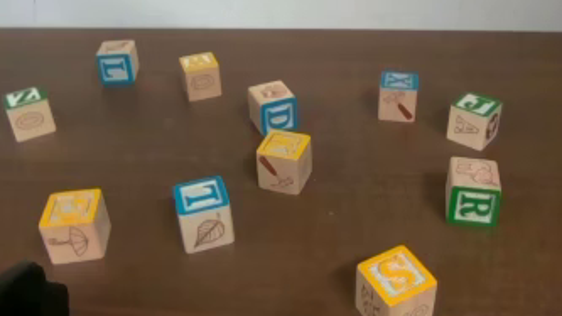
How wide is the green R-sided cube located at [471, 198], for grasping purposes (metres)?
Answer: 0.032 m
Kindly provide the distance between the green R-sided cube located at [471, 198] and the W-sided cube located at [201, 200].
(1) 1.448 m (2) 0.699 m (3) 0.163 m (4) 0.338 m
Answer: (3) 0.163 m
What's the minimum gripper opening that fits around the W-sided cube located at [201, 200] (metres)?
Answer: 0.029 m
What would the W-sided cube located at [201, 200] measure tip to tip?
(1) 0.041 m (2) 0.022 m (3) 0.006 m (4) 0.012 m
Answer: (1) 0.041 m
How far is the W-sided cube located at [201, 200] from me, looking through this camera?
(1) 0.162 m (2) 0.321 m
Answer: (2) 0.321 m
